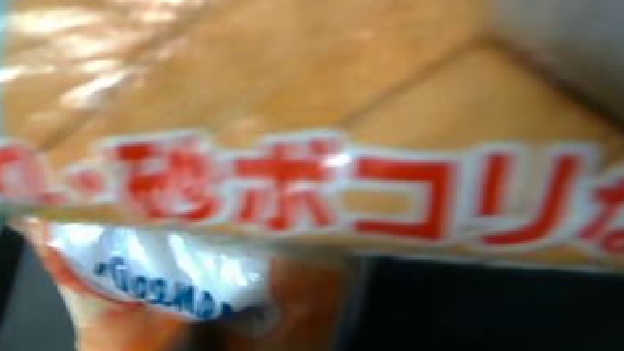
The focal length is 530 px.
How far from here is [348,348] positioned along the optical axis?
7.6 cm

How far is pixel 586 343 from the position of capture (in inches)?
4.01

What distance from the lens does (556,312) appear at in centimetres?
10.2

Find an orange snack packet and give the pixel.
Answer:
[267,52]

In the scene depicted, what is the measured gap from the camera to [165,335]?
0.248 feet
